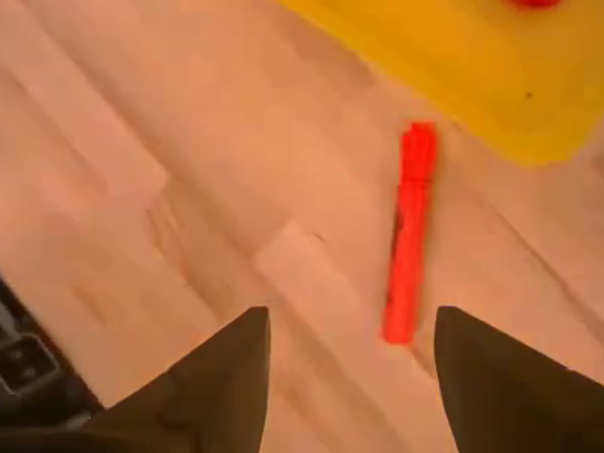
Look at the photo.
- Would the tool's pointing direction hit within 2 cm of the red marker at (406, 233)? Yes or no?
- No
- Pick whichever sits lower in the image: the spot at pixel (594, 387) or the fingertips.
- The spot at pixel (594, 387).
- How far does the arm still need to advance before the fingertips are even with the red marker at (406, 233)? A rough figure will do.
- 16 cm forward.
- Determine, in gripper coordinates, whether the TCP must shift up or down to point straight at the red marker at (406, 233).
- Down.
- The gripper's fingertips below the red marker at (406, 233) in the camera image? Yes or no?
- Yes.
